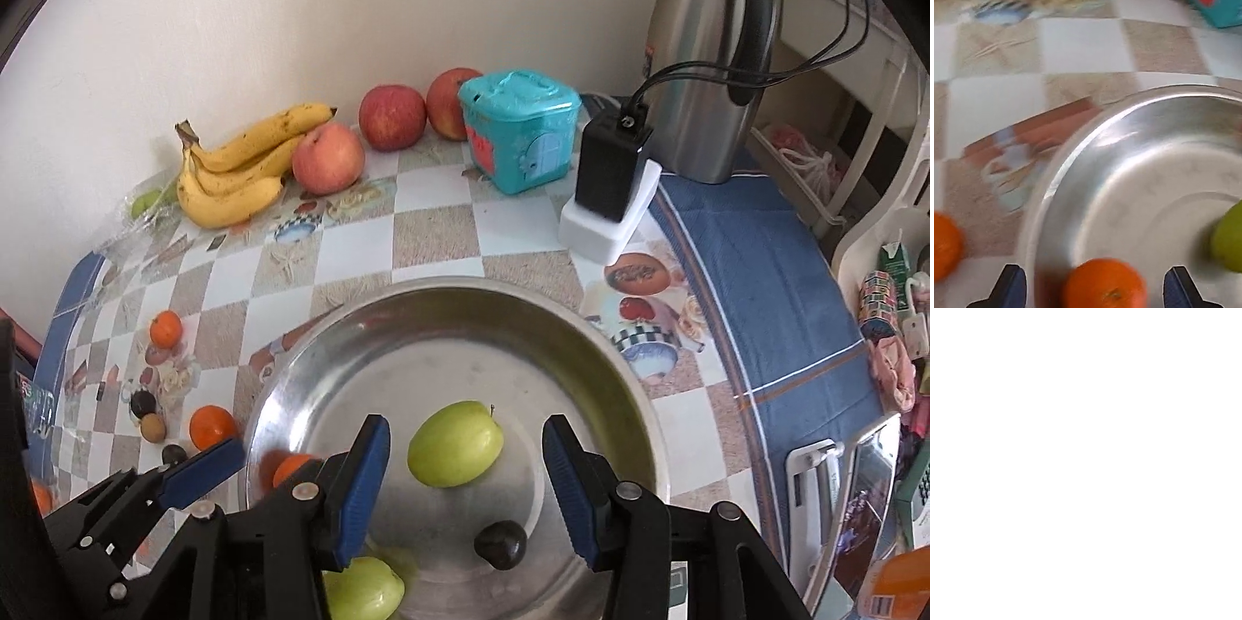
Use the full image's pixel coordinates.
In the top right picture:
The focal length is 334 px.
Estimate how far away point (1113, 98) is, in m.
0.218
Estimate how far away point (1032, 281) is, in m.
0.139
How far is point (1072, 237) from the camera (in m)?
0.173
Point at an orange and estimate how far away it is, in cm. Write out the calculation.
Pixel: (1103, 297)
Opposite edges: (1062, 299), (1147, 299)
Span in the image = 1147 − 1062 = 85 px
True span ≈ 3.9 cm
Depth = focal length × true span / span in the image = 334 × 3.9 / 85 = 15.3 cm
